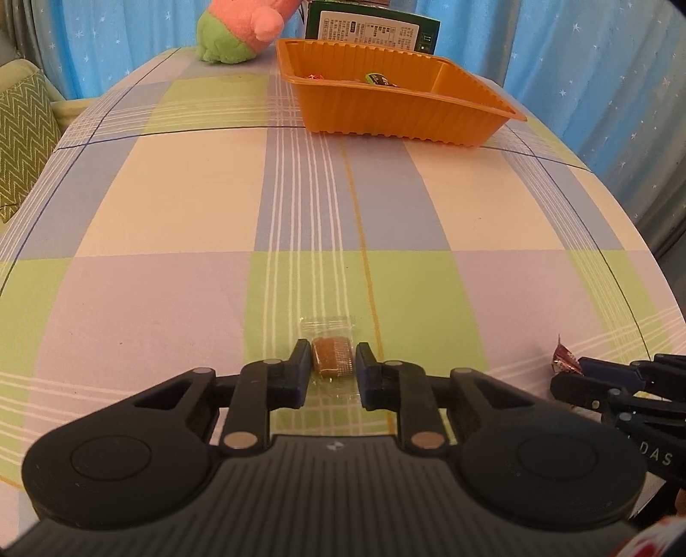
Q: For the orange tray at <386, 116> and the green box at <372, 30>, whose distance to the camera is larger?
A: The green box.
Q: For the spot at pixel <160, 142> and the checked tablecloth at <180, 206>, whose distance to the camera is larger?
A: The spot at pixel <160, 142>.
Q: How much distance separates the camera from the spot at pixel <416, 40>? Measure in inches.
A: ~15.4 in.
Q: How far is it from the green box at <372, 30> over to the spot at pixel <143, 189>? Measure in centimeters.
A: ~39.1 cm.
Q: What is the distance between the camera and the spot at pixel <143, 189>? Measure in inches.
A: ~9.3 in.
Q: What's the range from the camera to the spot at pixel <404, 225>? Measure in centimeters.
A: ~24.9 cm.
